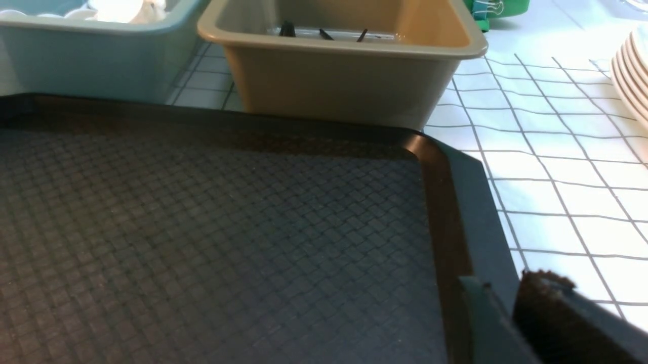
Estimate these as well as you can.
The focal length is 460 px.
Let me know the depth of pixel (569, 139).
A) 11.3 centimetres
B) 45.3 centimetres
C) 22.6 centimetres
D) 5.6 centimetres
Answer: B
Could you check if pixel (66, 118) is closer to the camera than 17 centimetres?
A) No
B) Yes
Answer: A
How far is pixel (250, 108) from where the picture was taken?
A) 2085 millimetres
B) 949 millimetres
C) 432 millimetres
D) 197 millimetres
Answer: C
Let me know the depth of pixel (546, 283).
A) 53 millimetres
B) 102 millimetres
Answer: B
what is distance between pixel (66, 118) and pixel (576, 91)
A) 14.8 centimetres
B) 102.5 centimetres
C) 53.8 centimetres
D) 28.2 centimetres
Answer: C
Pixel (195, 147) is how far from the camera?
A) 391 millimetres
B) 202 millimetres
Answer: A
